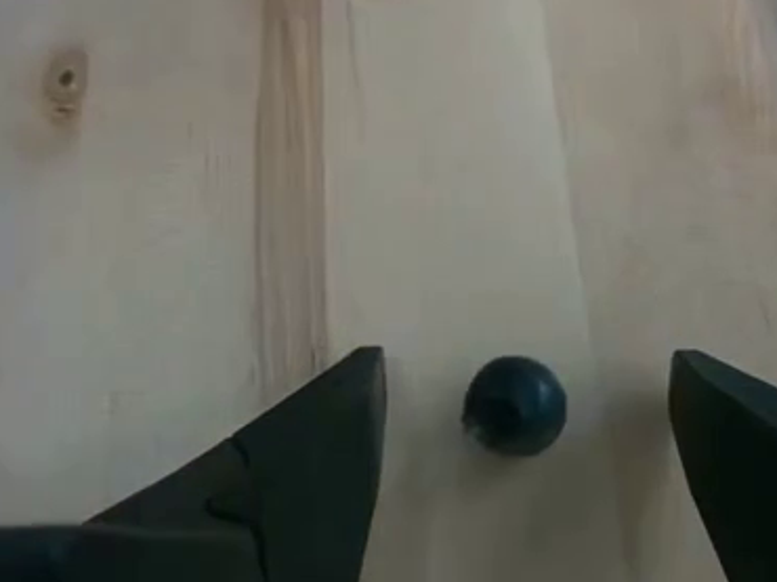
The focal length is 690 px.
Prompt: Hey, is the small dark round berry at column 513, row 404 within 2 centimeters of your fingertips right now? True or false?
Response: true

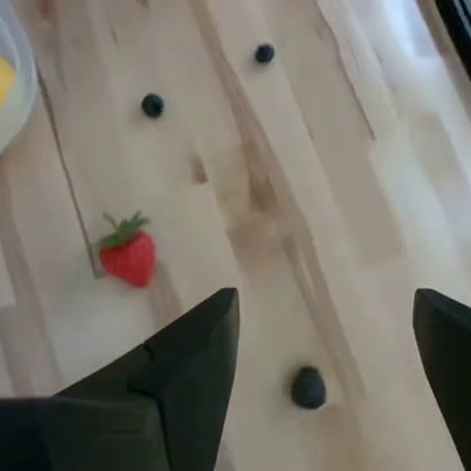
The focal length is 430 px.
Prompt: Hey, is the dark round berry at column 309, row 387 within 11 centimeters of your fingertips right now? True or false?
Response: false

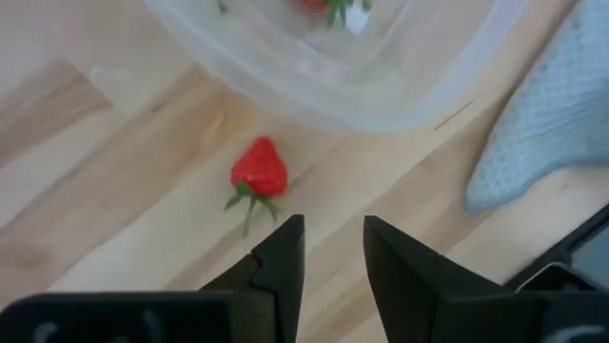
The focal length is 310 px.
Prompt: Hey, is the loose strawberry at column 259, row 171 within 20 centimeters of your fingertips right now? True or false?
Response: true

